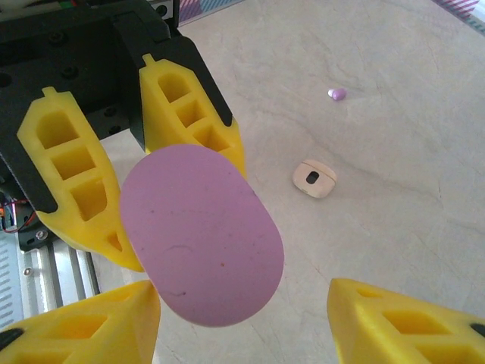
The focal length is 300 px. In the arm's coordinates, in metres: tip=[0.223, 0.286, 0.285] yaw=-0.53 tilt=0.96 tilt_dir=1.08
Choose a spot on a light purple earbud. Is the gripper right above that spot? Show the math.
Light purple earbud: at (337, 94)
Spot straight below the gripper: (243, 295)
Gap right in the picture: about 0.135 m
Gap up in the picture: about 0.328 m
Picture right, in the arm's axes = (cos(yaw), sin(yaw)) = (cos(-0.53), sin(-0.53)) = (0.863, -0.506)
Picture up, in the arm's axes = (-sin(yaw), cos(yaw)) = (0.506, 0.863)
Move = gap right * picture right + gap up * picture up = 0.135 * (0.863, -0.506) + 0.328 * (0.506, 0.863) = (0.282, 0.215) m
New position = tip + move = (0.223, 0.286) + (0.282, 0.215) = (0.505, 0.501) m
Length of the move = sqrt(0.282^2 + 0.215^2) = 0.355 m
Lined up (within 0.02 m)? 0.355 >= 0.02, so no
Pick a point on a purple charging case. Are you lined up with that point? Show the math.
Purple charging case: at (201, 235)
Spot straight below the gripper: (243, 295)
Gap right in the picture: about -0.011 m
Gap up in the picture: about 0.015 m
Picture right, in the arm's axes = (cos(yaw), sin(yaw)) = (cos(-0.53), sin(-0.53)) = (0.863, -0.506)
Picture up, in the arm's axes = (-sin(yaw), cos(yaw)) = (0.506, 0.863)
Move = gap right * picture right + gap up * picture up = -0.011 * (0.863, -0.506) + 0.015 * (0.506, 0.863) = (-0.002, 0.019) m
New position = tip + move = (0.223, 0.286) + (-0.002, 0.019) = (0.221, 0.305) m
Length of the move = sqrt((-0.002)^2 + 0.019^2) = 0.019 m
Lined up (within 0.02 m)? 0.019 < 0.02, so yes
